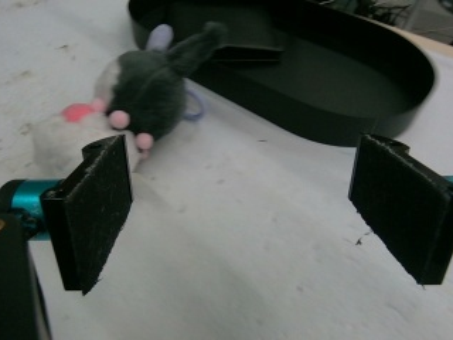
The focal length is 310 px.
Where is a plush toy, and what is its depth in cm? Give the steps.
Position in the image: (140, 99)
Opposite edges: (48, 173), (224, 35)
Size in pixels = √((224 - 48)² + (173 - 35)²) = 224 px
Physical size ≈ 13.3 cm
Distance from the camera = focal length · physical size / size in pixels = 310 · 13.3 / 224 = 18.4 cm
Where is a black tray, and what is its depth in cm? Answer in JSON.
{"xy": [347, 87], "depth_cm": 27.7}
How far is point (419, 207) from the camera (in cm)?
7.9
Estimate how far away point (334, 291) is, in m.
0.162
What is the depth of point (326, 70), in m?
0.293
